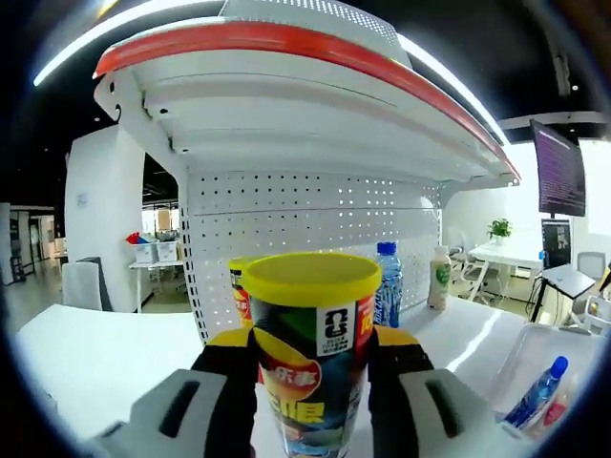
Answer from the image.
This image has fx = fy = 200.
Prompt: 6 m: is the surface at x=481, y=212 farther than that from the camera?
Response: nope

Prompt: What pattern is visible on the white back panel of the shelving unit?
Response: Rows of small holes

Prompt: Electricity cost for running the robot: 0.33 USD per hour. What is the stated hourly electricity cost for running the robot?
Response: The stated electricity cost is 0.33 USD per hour.

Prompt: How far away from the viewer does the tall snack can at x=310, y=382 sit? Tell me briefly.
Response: Roughly 0.071 m.

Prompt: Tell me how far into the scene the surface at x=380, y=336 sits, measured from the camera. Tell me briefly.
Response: That's 0.087 m.

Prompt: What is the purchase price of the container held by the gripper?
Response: The price of the container cannot be determined from the photo.

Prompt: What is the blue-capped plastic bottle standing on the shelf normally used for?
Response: Holding a drink

